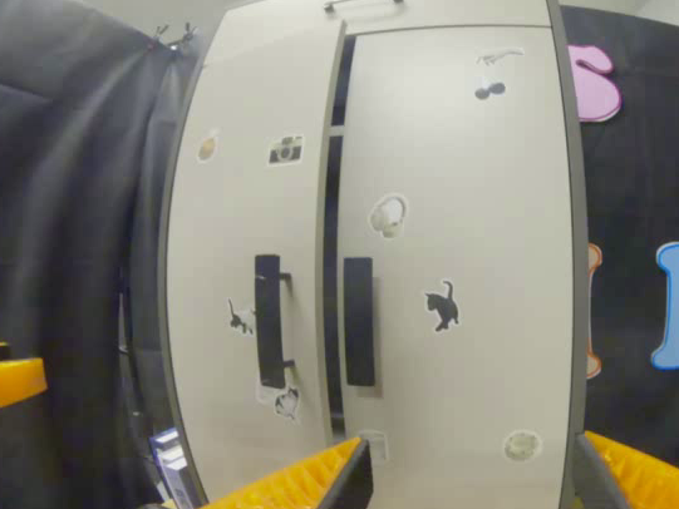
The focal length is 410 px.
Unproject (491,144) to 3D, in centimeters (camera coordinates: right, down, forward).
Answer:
(16.0, -14.0, 40.6)

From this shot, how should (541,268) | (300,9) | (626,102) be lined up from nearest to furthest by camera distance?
(541,268) → (300,9) → (626,102)

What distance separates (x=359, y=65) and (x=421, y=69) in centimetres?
8.5

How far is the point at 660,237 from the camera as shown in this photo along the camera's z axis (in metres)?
0.653

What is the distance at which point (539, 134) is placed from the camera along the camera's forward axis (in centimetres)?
39.0

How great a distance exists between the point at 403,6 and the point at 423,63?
158 millimetres

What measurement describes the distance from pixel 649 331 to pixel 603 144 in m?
0.485

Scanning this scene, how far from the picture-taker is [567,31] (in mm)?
745

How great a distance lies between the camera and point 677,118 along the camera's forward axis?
0.643 metres

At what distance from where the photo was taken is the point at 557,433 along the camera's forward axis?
354mm

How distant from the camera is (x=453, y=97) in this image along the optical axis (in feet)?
1.409

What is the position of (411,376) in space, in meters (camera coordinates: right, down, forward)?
(0.072, 0.150, 0.412)

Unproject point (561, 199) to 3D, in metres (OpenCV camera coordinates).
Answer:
(0.231, -0.070, 0.377)

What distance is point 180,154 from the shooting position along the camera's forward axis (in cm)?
54.8

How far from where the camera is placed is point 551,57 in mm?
401

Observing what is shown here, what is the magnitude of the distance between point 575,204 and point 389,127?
23.4 centimetres

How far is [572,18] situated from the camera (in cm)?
74.3

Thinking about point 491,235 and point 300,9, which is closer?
point 491,235

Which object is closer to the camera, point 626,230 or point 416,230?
point 416,230

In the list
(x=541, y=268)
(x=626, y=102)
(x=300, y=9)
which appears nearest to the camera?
(x=541, y=268)

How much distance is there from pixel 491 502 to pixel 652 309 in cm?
60.3

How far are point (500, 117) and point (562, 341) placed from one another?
0.964 ft

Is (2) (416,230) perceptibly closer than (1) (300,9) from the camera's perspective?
Yes
